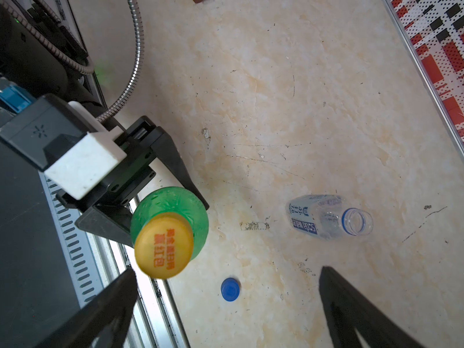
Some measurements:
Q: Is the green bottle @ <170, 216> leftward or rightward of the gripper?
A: Left
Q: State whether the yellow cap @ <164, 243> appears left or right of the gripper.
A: Left
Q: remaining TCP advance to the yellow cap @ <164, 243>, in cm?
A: 0.8 cm
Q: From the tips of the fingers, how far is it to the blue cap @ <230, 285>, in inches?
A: 11.1 in
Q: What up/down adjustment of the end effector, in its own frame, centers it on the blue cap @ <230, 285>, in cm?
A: Down: 23.2 cm
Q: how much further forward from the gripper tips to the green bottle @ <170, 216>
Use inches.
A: 0.7 in
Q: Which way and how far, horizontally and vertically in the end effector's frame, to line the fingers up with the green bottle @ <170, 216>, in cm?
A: Left: 3.1 cm, then up: 2.4 cm
